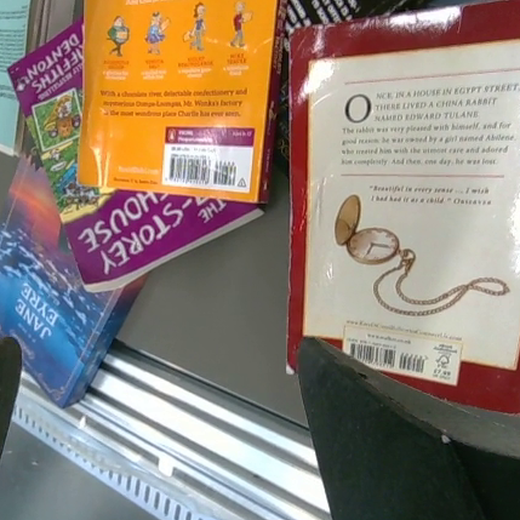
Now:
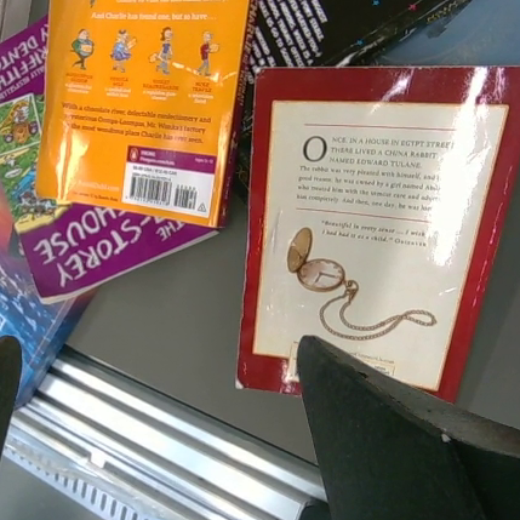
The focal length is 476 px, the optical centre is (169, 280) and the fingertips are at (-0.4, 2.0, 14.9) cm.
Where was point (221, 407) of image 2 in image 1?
[278, 401]
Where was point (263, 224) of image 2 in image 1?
[306, 195]
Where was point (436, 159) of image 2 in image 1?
[497, 104]
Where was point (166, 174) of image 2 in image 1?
[204, 151]
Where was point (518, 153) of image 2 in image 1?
out of view
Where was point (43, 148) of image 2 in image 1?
[83, 137]
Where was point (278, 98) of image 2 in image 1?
[314, 58]
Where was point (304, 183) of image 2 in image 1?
[349, 147]
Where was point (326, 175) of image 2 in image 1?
[372, 135]
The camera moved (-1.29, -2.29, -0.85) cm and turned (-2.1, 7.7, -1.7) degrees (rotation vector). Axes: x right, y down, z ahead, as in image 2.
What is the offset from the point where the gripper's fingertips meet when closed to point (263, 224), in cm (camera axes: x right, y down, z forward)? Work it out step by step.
In image 1: (306, 195)
Lens distortion: small
With the camera's turn undone = (306, 195) rotated by (2.1, -7.7, 1.7) degrees = (242, 183)
Parallax in y = 183 - 224 = -41 px
Pixels from centre = 183 - 280 = -97 px
Depth = (focal length * move down - pixels from centre * move ahead) / parallax = (476 * (-2.29) - (-97) * (-0.85)) / (-41) = (-1090.04 - 82.45) / (-41) = -1172.49 / (-41) = 28.6 cm
Right of the camera = (x - centre x) * depth / focal length = (263 - 169) * 28.6 / 476 = 5.6 cm
Down from the camera = (y - centre y) * depth / focal length = (224 - 280) * 28.6 / 476 = -3.4 cm
From the fingertips = (right, down, depth) - fingertips = (5.6, -3.4, 28.6) - (-0.4, 2.0, 14.9) = (6.0, -5.4, 13.7) cm
Between the fingers? no
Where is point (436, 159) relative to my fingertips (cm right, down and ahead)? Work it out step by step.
In image 1: (497, 104)
Lens distortion: small
With the camera's turn undone = (497, 104) rotated by (2.1, -7.7, 1.7) degrees = (419, 107)
Parallax in y = 107 - 159 = -52 px
Pixels from centre = 107 - 280 = -173 px
Depth = (focal length * move down - pixels from centre * move ahead) / parallax = (476 * (-2.29) - (-173) * (-0.85)) / (-52) = (-1090.04 - 147.05) / (-52) = -1237.09 / (-52) = 23.8 cm
Right of the camera: about 13.5 cm
Down from the camera: about -6.1 cm
From the fingertips = (right, down, depth) - fingertips = (13.5, -6.1, 23.8) - (-0.4, 2.0, 14.9) = (13.9, -8.1, 8.9) cm
Between the fingers? no
